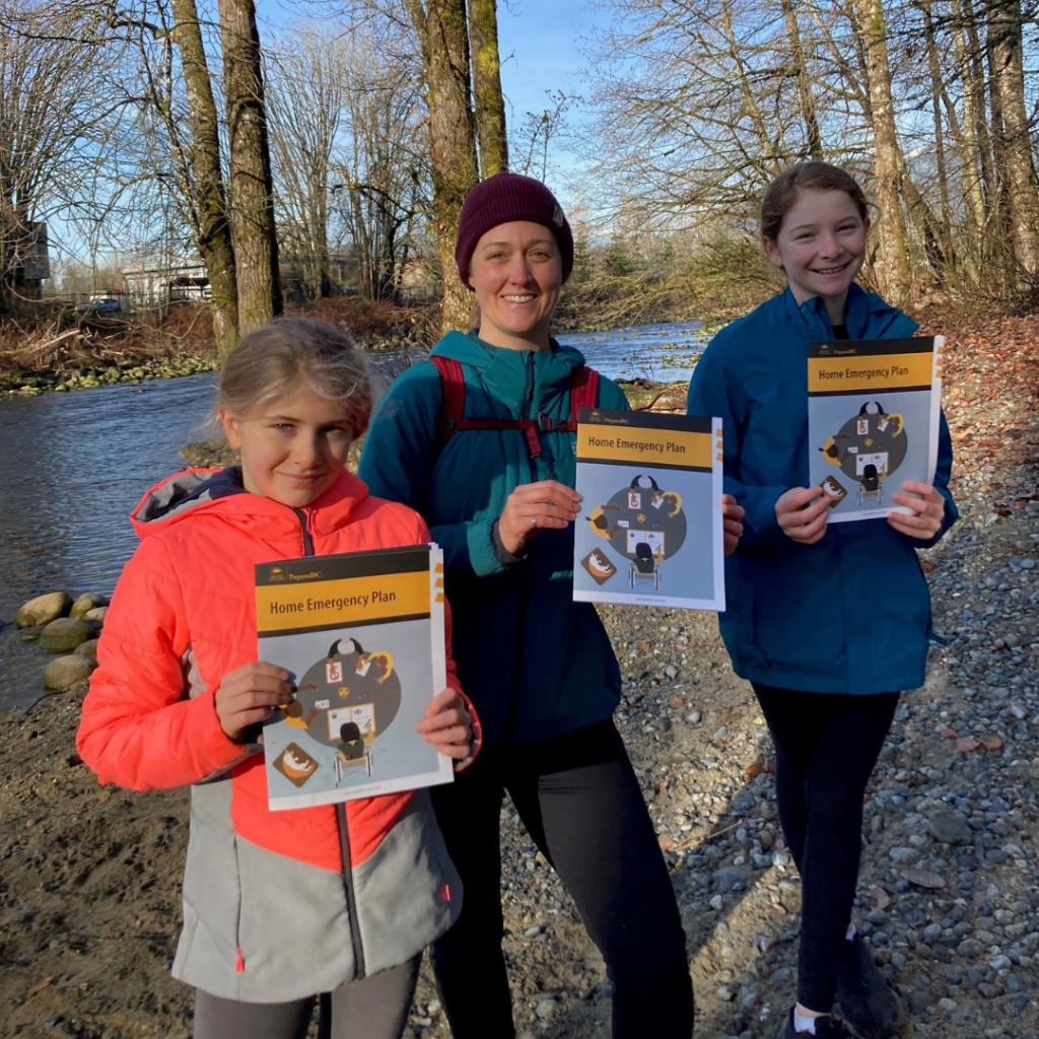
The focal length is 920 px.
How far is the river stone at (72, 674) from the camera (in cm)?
668.4
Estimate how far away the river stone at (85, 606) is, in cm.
825.0
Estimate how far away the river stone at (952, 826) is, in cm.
343.9
